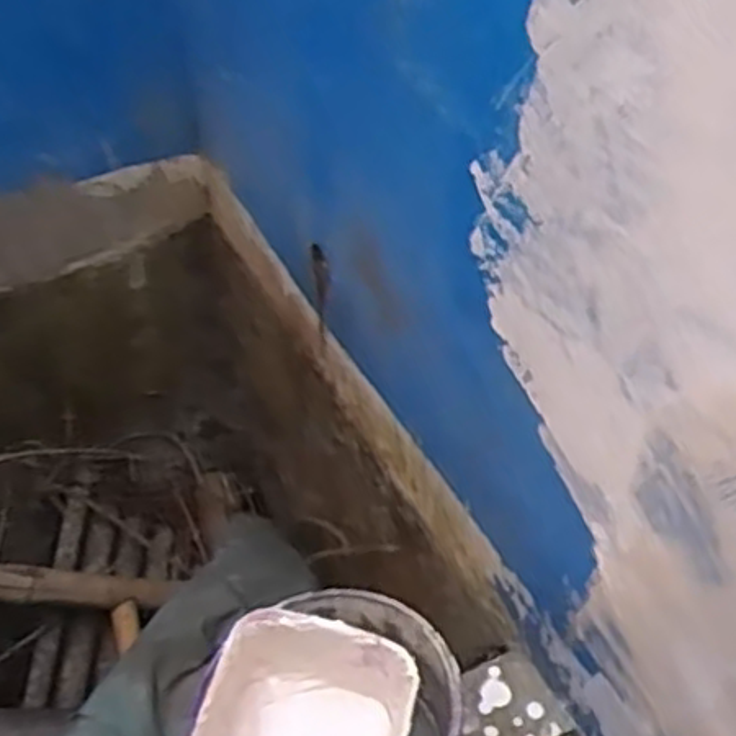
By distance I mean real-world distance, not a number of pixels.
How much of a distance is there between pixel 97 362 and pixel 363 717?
0.907 metres

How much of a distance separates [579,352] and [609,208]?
10.8 cm

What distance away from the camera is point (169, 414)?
1.687 meters

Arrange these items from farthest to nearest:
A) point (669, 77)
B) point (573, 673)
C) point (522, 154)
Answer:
1. point (573, 673)
2. point (522, 154)
3. point (669, 77)

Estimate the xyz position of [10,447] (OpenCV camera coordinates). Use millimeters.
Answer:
(-496, 110, 1389)

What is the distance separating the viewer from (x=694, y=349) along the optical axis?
1.838 feet

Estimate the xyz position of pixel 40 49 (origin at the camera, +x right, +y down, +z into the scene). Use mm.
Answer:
(-365, -352, 1154)

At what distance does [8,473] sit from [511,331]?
1.000m

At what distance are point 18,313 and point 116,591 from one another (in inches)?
16.45

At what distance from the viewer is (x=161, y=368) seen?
1.642 metres

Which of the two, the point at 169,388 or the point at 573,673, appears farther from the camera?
the point at 169,388

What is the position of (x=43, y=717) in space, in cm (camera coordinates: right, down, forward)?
(-38.9, 41.7, 116.8)

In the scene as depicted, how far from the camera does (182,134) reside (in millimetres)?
1294

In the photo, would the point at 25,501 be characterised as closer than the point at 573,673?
No

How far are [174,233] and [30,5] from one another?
0.356m

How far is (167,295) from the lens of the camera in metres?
1.538

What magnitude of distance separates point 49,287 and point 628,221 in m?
0.946

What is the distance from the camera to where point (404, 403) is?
3.461 ft

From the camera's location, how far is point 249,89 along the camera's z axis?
1.206 meters

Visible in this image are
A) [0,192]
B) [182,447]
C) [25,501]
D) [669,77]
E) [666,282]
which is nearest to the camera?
[669,77]

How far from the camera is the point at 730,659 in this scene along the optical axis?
643 mm

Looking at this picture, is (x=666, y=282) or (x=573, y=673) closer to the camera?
(x=666, y=282)

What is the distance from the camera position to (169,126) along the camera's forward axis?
128.0 cm
